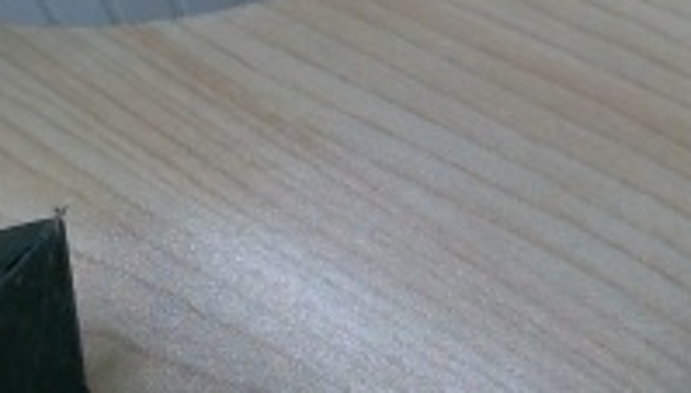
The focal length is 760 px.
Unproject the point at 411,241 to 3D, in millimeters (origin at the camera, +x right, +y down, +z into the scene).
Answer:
(9, 6, 104)

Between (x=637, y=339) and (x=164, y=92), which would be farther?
(x=164, y=92)

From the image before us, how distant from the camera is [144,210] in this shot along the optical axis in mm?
108

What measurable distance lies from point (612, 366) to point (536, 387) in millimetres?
10

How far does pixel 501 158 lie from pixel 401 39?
26 millimetres

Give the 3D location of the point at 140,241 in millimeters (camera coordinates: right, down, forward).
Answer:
(-28, 6, 106)

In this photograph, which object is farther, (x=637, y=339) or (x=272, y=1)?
(x=272, y=1)

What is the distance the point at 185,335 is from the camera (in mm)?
100

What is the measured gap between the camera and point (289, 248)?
10.5 cm

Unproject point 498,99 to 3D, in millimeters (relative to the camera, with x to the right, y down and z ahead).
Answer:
(23, -15, 114)

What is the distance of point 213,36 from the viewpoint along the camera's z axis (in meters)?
0.12

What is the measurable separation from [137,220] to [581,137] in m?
0.07

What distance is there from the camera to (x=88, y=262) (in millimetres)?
105

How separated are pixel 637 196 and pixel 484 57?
0.03 m

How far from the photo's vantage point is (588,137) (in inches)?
4.35

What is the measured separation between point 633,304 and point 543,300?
12 mm

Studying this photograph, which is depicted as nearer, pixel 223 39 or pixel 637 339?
pixel 637 339

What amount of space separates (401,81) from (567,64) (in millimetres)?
26

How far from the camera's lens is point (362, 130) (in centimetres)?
11.3

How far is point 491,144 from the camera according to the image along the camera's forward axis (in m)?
0.11

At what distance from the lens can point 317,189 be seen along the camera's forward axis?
109 millimetres
